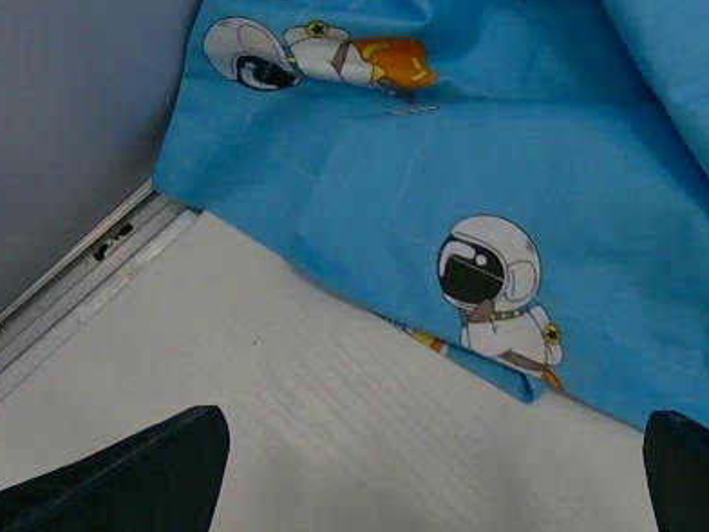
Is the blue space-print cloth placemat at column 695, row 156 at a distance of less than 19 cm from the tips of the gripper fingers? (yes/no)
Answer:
yes
